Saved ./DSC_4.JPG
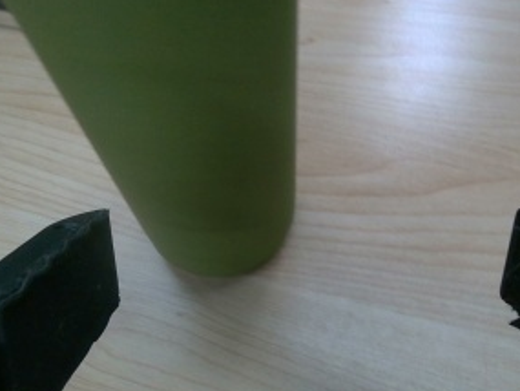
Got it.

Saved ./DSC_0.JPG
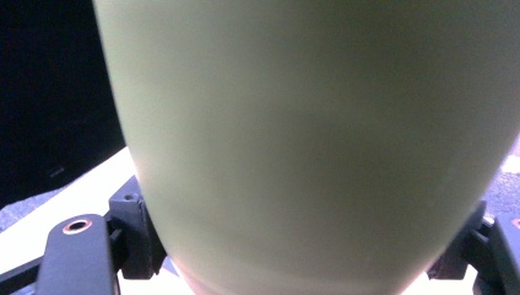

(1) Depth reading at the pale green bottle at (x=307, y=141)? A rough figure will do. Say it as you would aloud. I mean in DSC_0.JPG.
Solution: four centimetres
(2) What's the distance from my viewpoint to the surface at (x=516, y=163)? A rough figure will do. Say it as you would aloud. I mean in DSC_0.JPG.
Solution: one hundred thirty-four centimetres
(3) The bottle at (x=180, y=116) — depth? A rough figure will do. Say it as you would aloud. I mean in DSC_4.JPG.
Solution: ten centimetres
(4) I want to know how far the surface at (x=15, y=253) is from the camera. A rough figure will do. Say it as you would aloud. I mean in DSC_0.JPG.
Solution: thirty-five centimetres
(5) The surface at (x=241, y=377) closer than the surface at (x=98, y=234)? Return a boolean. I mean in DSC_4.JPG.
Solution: false
